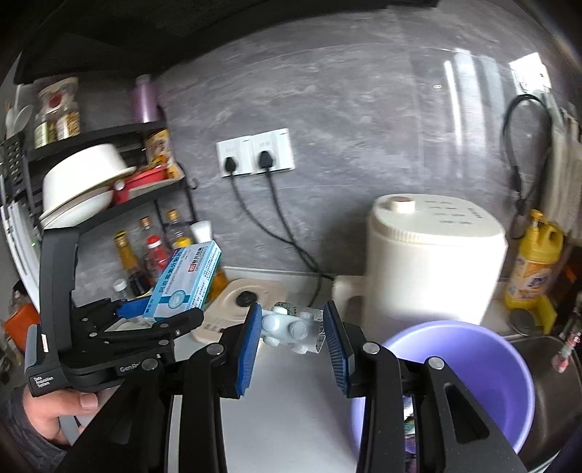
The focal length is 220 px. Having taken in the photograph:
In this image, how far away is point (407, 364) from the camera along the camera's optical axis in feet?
0.227

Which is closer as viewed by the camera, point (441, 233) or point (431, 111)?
point (441, 233)

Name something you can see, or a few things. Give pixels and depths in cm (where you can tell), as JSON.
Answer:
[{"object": "white bench", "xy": [291, 400], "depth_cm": 30.2}, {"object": "silver-and-white foil blister pack", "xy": [293, 328], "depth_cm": 11.8}, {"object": "round purple plastic basin", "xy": [484, 375]}]

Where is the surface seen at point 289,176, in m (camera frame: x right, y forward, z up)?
(-0.003, 0.454, 0.153)

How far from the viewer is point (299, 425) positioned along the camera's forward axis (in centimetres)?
25.9

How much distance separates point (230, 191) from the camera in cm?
51.6

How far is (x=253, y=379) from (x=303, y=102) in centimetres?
52.8

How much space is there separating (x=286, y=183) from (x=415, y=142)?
28.1 cm

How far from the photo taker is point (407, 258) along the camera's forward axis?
0.723 feet

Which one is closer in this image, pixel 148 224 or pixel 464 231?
pixel 464 231

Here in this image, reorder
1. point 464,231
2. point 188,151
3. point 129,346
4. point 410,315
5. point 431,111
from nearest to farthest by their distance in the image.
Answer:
point 129,346, point 464,231, point 410,315, point 431,111, point 188,151

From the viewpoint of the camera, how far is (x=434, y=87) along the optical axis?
0.887ft

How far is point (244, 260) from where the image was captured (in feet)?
1.963

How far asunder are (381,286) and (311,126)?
325 millimetres

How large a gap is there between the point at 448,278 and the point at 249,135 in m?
0.449

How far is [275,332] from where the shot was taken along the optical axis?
0.119 meters

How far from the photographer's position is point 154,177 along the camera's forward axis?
1.384 ft

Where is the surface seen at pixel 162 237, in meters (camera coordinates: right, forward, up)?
(-0.364, 0.560, 0.034)
